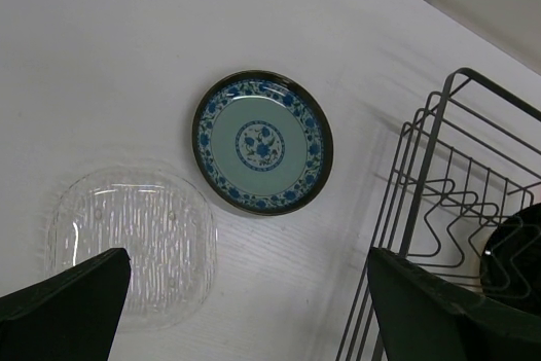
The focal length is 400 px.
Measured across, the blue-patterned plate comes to 14.8cm.
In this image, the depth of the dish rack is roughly 51.5cm.
